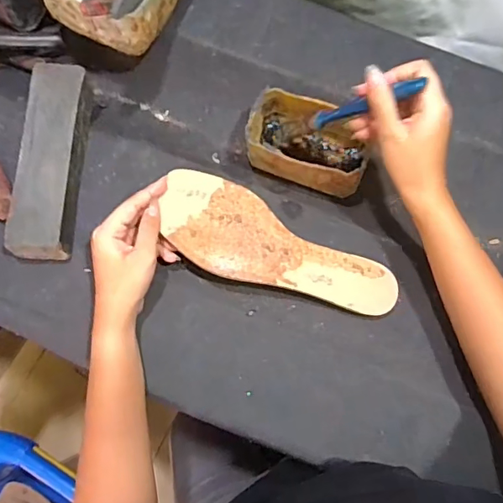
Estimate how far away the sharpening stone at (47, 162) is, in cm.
47.1
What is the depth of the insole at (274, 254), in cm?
45.8
